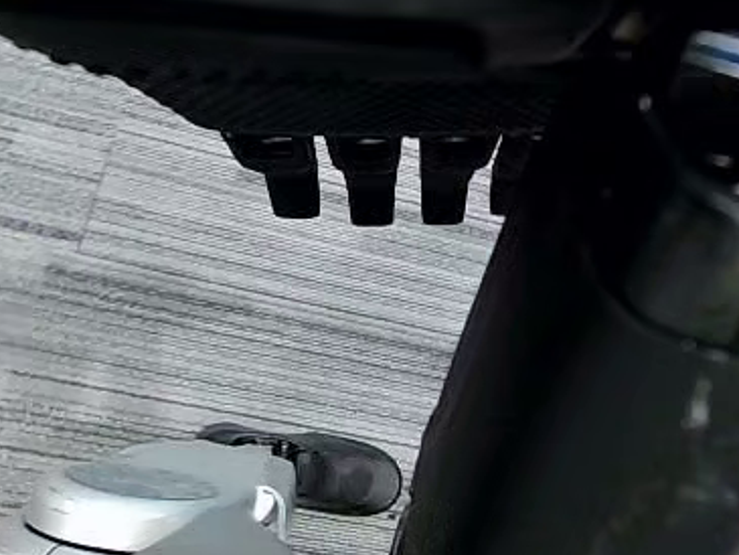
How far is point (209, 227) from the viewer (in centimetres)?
62.6

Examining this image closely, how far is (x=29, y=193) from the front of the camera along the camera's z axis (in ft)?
2.040

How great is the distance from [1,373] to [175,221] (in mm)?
205

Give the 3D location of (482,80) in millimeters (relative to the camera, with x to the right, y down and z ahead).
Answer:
(13, -22, 67)

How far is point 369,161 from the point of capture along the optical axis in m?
0.137

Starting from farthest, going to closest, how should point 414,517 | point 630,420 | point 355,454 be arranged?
point 355,454, point 414,517, point 630,420

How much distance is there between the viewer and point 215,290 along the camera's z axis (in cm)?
61.1

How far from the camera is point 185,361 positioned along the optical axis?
1.948ft

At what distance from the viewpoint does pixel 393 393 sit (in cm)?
59.9

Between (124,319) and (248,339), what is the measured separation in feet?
0.380

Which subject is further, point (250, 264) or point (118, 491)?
point (250, 264)

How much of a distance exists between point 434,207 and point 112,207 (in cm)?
53.4

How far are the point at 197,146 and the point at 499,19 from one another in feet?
2.075

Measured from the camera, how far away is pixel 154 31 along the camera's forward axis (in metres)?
0.058

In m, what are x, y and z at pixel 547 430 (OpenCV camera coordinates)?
(0.015, 0.013, 0.050)

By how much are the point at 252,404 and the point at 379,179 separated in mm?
474

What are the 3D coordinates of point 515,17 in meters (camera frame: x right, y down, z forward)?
(0.012, -0.021, 0.050)

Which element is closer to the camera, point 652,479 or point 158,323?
point 652,479

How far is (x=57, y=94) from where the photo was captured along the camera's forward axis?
647 mm

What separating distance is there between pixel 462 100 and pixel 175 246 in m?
0.579

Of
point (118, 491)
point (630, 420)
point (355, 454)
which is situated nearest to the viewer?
point (630, 420)

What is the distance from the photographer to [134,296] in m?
0.605

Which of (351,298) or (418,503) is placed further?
(351,298)
